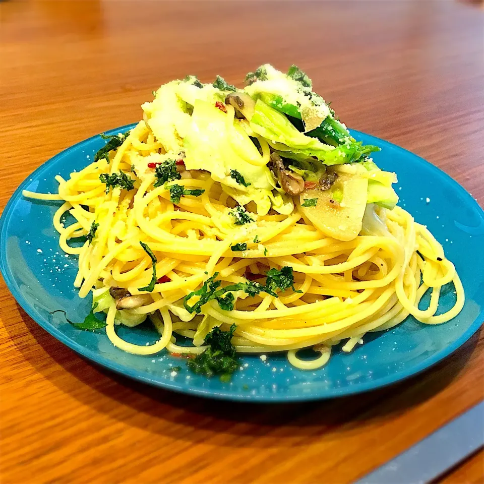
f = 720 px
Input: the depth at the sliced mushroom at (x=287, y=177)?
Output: 32.8cm
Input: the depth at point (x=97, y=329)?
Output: 31.0cm
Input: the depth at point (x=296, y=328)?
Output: 32.3cm
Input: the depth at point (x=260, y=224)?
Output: 33.1cm
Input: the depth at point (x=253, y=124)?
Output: 33.3cm
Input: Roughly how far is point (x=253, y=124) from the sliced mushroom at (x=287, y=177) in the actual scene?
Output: 3.0cm
